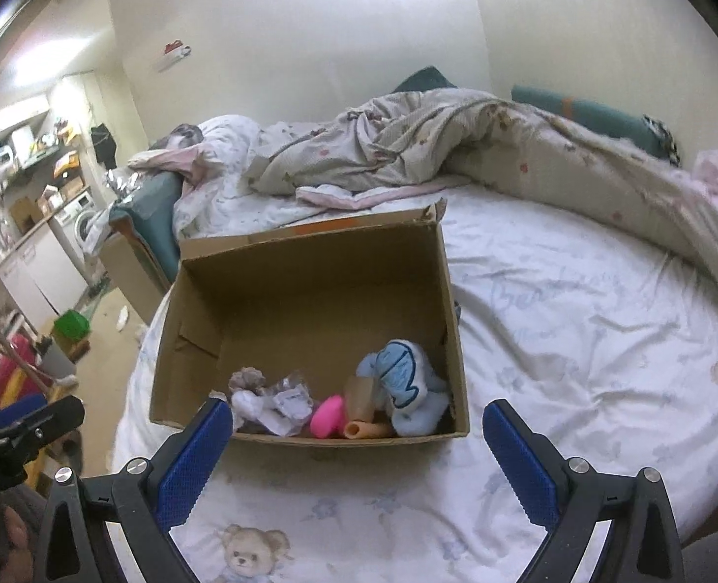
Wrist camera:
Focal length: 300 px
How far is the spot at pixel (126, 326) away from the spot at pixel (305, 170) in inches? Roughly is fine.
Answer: 57 in.
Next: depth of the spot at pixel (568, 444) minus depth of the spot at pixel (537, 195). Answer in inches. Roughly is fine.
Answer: -14 in.
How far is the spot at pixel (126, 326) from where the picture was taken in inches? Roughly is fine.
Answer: 54 in.
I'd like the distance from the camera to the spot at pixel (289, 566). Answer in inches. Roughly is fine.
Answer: 7 in.
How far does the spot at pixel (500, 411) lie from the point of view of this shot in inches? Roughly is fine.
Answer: 4 in.
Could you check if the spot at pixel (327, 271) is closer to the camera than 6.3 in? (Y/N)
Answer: N.
